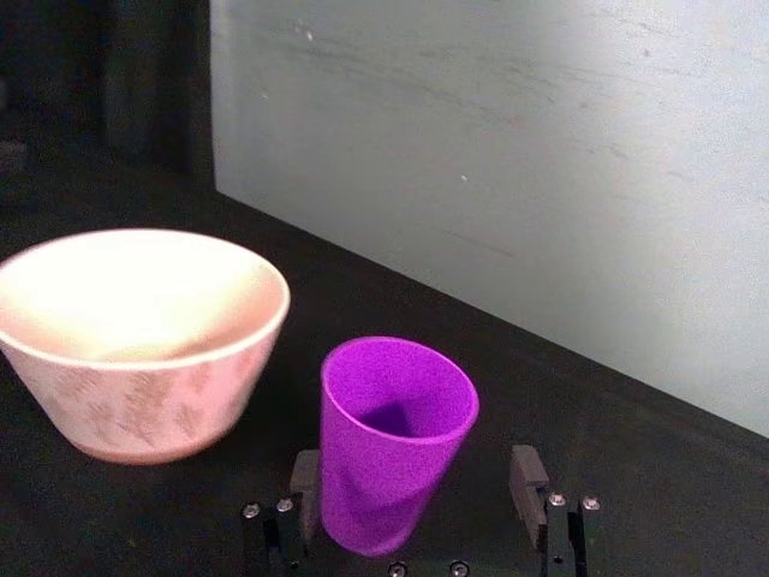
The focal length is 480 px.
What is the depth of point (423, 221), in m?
0.80
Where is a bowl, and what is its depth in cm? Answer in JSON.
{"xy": [139, 331], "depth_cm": 29.2}
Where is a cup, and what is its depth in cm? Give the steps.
Location: (399, 405)
Opposite edges: (396, 548), (401, 339)
Size in pixels = √((401 − 396)² + (548 − 339)²) = 209 px
Real size ≈ 9.7 cm
Depth = focal length × real size ÷ size in pixels = 480 × 9.7 ÷ 209 = 22.3 cm
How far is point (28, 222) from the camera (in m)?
0.44
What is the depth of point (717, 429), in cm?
35.4
